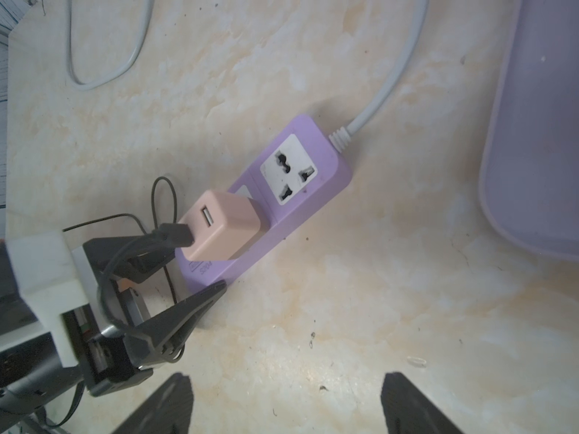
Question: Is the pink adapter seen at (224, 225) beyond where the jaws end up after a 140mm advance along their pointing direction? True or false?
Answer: False

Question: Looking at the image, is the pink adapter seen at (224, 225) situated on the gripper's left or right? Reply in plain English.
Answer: Relative to the end effector, the pink adapter seen at (224, 225) falls on the left.

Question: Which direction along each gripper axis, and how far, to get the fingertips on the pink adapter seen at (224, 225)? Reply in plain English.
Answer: In gripper coordinates, the offset from the fingertips to the pink adapter seen at (224, 225) is 37mm to the left, 27mm up and 65mm forward.

